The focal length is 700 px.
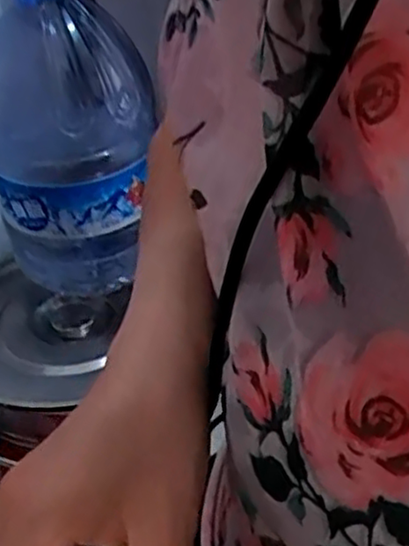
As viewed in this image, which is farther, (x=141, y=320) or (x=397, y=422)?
(x=141, y=320)

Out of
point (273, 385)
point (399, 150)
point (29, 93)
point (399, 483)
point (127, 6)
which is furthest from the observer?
point (127, 6)

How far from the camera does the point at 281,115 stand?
0.734 feet

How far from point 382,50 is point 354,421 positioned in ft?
0.369

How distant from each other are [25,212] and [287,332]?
70.2cm

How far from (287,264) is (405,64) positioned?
69 mm

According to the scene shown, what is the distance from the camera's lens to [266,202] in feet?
0.760

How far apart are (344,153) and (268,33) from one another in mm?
44

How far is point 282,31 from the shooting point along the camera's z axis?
220 mm

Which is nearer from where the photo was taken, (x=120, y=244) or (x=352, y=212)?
(x=352, y=212)

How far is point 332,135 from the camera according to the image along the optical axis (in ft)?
0.741

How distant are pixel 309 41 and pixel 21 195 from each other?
0.698 m

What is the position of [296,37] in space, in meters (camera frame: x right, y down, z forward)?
(0.028, -0.072, 0.220)

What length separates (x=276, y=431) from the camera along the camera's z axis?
0.247 metres

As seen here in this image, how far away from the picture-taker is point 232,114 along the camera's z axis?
26.2cm

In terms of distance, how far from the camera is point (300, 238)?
0.225 meters

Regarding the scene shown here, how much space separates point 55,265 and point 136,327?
0.697 m

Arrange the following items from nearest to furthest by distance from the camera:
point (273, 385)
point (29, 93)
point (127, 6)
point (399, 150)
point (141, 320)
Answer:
1. point (399, 150)
2. point (273, 385)
3. point (141, 320)
4. point (29, 93)
5. point (127, 6)

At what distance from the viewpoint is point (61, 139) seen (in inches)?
37.24

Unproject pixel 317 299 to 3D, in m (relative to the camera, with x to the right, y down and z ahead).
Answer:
(0.036, 0.009, 0.226)

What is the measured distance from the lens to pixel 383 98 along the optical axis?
0.205 m

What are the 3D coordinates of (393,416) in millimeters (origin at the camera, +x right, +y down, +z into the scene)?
(60, 46, 223)

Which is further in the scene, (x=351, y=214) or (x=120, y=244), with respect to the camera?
(x=120, y=244)
